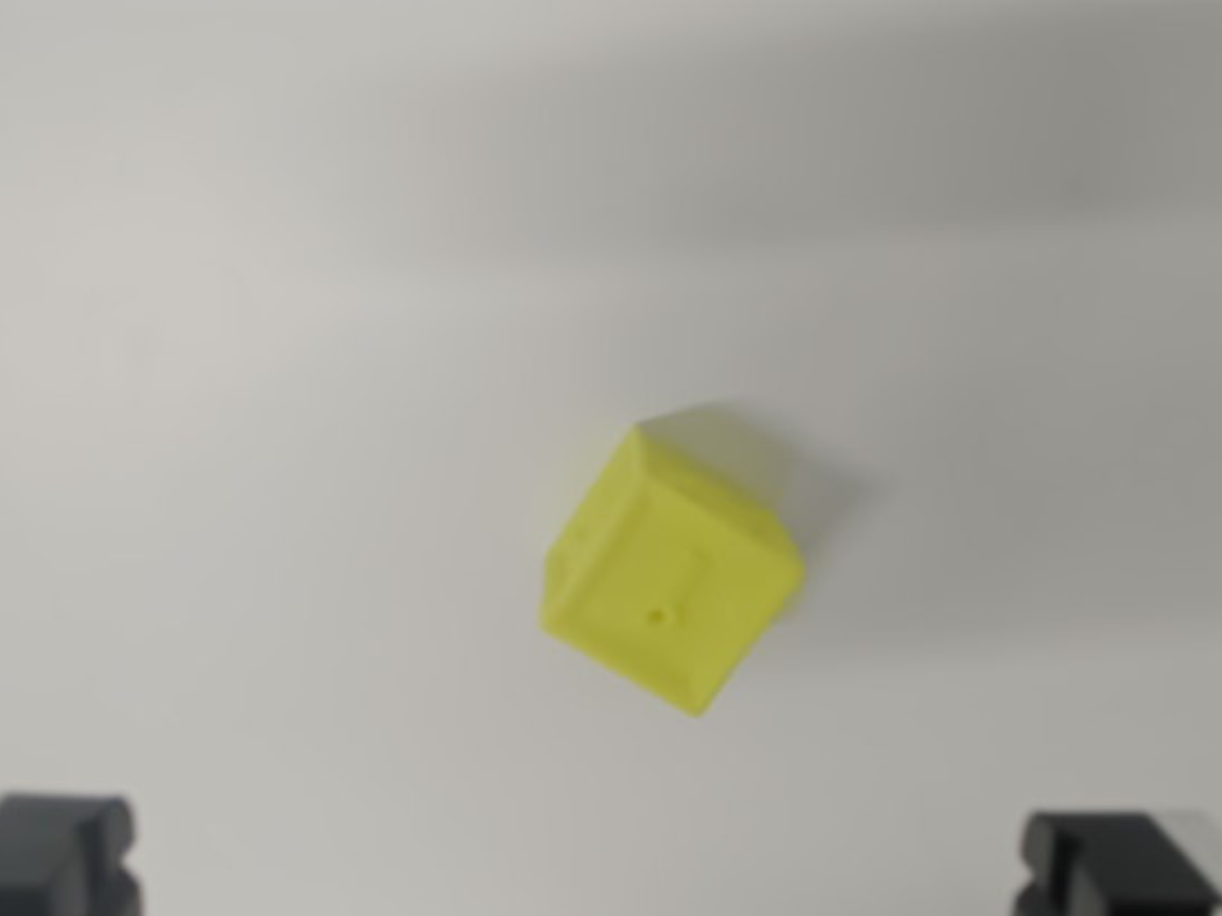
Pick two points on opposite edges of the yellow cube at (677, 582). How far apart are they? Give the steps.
Physical span ≈ 6.7 cm
Opposite edges: (574, 514), (759, 636)
Apparent span = sqrt((759 - 574)^2 + (636 - 514)^2) = 222 px
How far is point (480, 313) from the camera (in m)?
0.333
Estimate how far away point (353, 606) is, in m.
0.362
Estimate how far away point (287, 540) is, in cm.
35.5
